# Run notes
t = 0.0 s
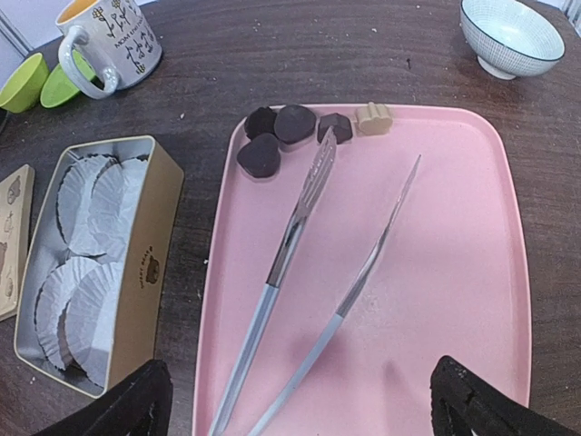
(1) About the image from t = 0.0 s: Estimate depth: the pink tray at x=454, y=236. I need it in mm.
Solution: 196 mm
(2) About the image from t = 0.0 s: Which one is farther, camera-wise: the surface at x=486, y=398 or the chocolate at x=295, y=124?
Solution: the chocolate at x=295, y=124
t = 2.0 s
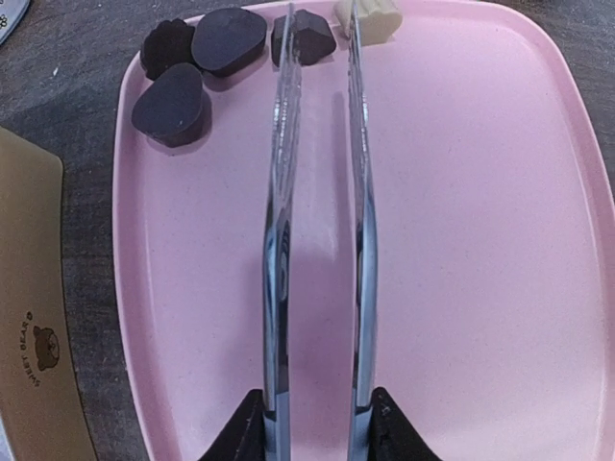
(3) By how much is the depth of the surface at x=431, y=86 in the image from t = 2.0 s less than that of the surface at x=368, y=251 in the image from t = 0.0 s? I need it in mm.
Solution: 73 mm
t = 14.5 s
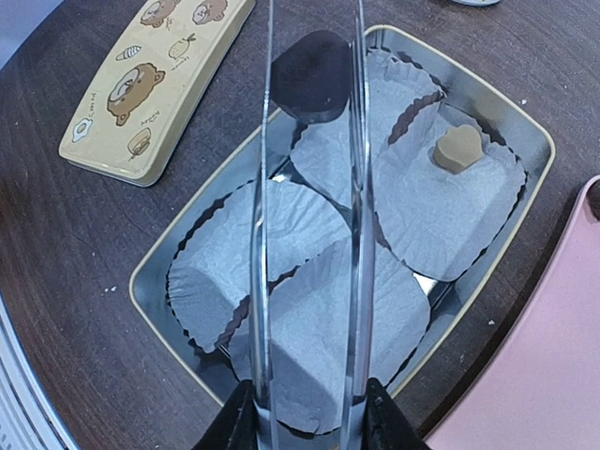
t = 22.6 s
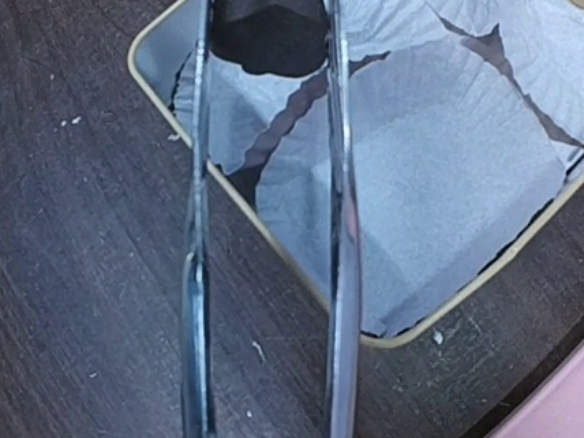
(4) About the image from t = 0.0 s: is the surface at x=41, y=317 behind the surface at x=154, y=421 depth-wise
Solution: yes
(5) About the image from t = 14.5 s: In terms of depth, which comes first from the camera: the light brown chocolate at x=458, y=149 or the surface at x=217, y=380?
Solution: the surface at x=217, y=380
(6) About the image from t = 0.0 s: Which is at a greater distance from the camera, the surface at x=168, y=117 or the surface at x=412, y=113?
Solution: the surface at x=168, y=117
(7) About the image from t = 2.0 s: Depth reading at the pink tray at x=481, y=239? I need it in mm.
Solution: 120 mm
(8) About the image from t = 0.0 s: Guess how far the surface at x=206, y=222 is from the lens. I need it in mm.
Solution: 231 mm
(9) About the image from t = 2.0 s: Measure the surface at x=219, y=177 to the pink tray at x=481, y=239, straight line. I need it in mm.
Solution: 108 mm
